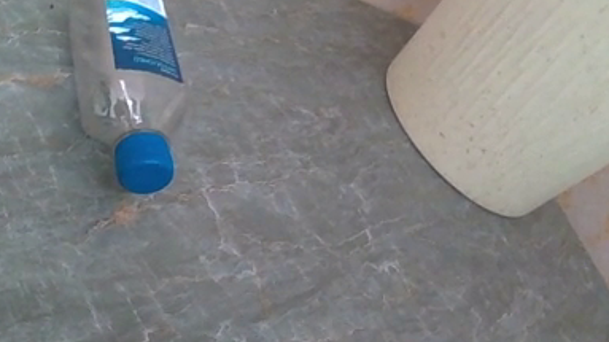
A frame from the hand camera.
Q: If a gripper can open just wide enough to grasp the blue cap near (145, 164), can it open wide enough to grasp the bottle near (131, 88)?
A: no
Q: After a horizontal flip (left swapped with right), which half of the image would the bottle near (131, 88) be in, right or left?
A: right
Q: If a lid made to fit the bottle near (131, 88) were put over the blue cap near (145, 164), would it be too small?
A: no
